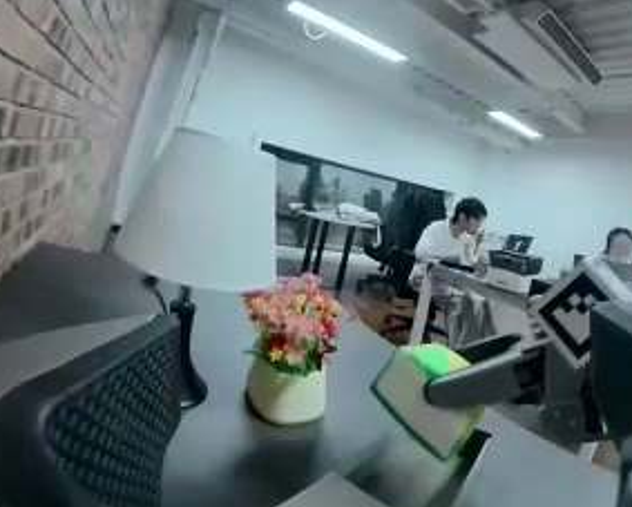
1. Work out how far the lifted pack near (x=423, y=387) is from the camera's viewpoint. Roughly is fine.
30 centimeters
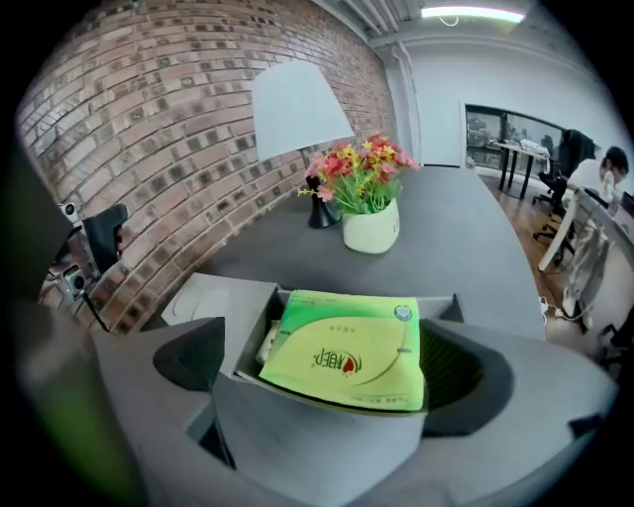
2. Work out how far point (x=193, y=259) is from the camera's viewpoint. Roughly is fine.
43 centimeters
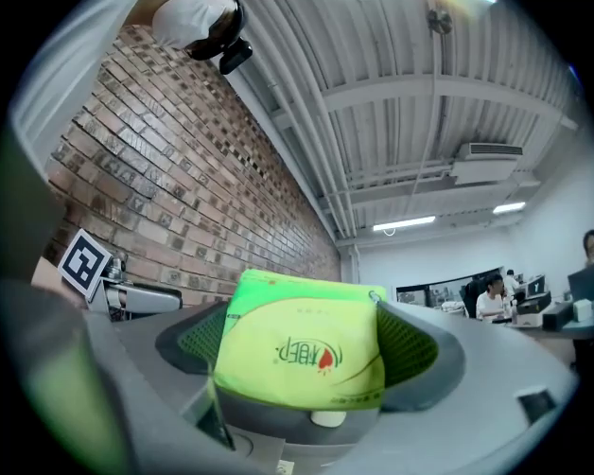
3. Work out how far point (x=375, y=258) is from the camera's viewpoint. Roughly is fine.
336 centimeters
